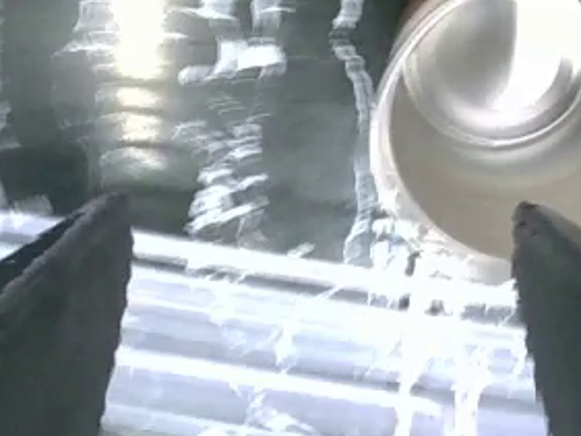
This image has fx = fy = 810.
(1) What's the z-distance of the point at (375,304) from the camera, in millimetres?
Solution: That's 310 millimetres.
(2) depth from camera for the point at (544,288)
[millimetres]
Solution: About 131 millimetres from the camera.
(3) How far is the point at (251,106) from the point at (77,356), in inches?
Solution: Roughly 6.8 inches in a straight line.
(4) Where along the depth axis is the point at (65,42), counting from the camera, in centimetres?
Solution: Maybe 28.4 centimetres.
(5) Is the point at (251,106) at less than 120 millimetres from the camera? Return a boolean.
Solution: false
